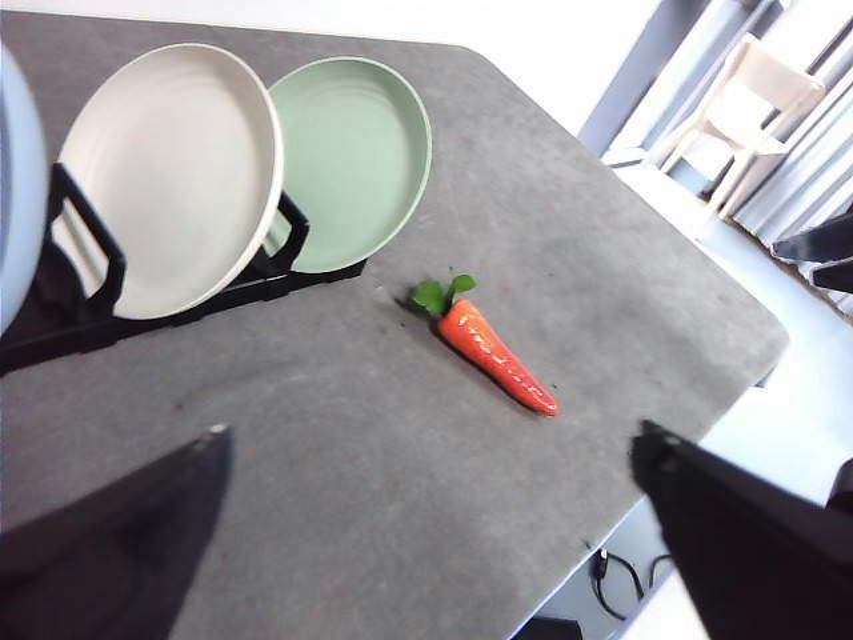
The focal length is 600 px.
axial distance tip to the plate at pixel 173,147 (centimeters): 35.5
the plate at pixel 173,147 lateral side: left
the carrot left-right offset (centimeters; positive means right): 2.5
tool-frame up/down offset to the plate at pixel 173,147 (centimeters; count down as positive): -3.4
